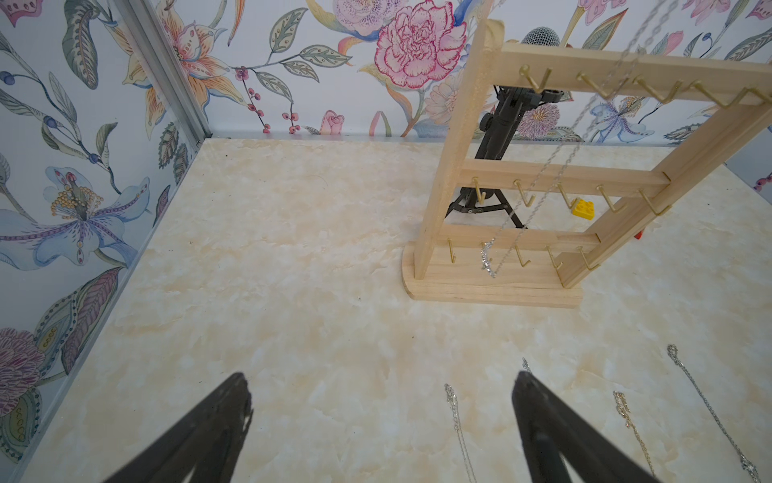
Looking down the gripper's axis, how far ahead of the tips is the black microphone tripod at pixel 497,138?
29.8 centimeters

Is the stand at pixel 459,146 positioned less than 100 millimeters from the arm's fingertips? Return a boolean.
false

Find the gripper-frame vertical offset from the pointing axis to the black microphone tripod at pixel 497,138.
up by 3.5 centimeters

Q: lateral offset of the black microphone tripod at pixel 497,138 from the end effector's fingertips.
right by 14.7 centimeters

